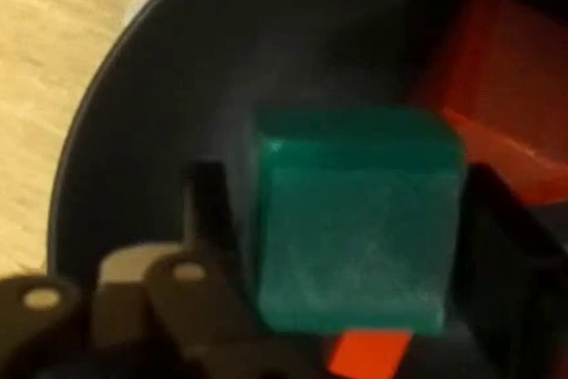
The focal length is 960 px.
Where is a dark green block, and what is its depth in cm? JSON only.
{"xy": [358, 236], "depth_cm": 16.1}
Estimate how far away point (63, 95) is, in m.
0.262
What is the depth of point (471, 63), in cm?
21.2
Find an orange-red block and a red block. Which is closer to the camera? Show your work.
Orange-red block: at (370, 355), depth ≈ 23.7 cm
Red block: at (529, 96), depth ≈ 21.1 cm
Compare the depths: 21.1 < 23.7
Closer to the camera: red block
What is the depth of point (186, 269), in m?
0.125
